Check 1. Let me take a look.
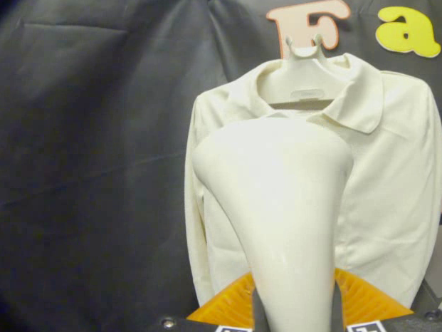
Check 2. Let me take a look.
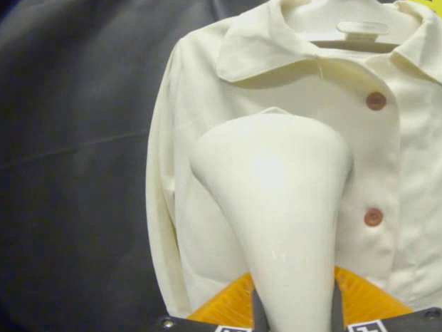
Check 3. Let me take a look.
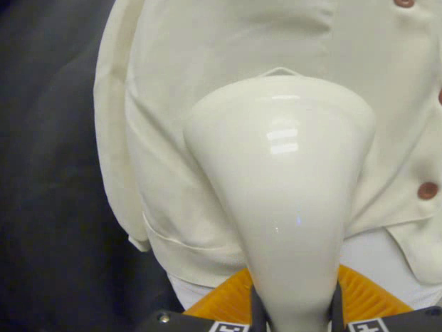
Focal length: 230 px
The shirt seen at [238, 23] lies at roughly 119 millimetres from the camera.
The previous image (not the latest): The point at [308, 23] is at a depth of 165 millimetres.
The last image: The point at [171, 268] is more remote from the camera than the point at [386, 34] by 121 millimetres.
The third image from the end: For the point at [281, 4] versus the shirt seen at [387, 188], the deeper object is the point at [281, 4].
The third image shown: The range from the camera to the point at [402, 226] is 136 millimetres.
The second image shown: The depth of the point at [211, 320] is 79 millimetres.
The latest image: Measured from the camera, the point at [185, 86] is 144 millimetres away.
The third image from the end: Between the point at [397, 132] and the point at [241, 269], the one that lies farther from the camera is the point at [241, 269].
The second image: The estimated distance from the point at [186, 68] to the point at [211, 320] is 223 millimetres.
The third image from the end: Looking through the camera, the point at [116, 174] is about 486 millimetres away.
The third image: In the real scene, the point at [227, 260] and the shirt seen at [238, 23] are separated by 188 millimetres, point to point.
